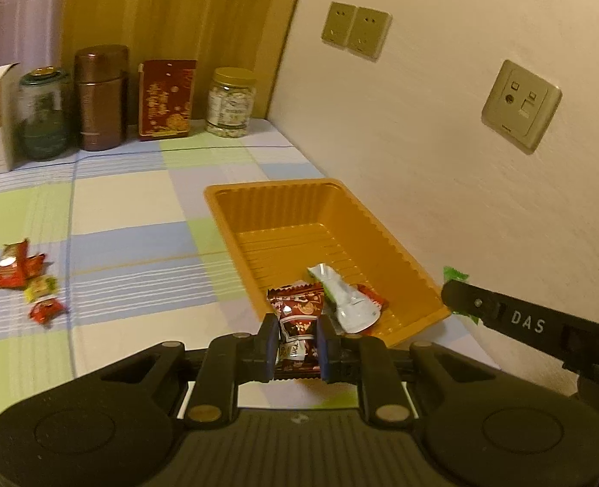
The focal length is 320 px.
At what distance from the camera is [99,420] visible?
5.0 cm

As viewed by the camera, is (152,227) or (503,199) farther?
(152,227)

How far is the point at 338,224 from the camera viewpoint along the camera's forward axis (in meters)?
0.47

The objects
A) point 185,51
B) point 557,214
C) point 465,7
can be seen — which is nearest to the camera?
point 557,214

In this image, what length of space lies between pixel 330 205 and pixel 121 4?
0.56 metres

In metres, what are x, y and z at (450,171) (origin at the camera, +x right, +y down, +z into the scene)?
(0.204, -0.097, 0.394)

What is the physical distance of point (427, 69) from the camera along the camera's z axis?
384 mm

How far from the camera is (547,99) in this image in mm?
252

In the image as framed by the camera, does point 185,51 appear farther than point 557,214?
Yes

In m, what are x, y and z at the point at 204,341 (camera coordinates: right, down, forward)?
(-0.095, 0.099, 0.305)

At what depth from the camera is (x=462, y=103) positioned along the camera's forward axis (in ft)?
1.16

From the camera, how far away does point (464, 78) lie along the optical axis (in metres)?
0.34

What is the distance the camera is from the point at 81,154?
49.1 centimetres

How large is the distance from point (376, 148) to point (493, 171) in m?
0.21

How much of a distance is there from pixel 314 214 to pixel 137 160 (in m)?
0.33

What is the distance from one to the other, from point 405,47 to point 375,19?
0.09 meters

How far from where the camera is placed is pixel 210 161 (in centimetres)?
56.4

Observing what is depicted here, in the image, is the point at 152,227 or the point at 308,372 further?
the point at 152,227

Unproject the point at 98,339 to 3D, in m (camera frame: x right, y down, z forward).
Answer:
(-0.202, 0.096, 0.269)

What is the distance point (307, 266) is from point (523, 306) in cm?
31.8

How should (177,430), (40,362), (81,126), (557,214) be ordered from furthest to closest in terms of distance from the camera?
(81,126) > (557,214) > (40,362) > (177,430)

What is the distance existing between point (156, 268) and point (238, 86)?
1.377ft

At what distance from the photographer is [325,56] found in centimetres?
56.0
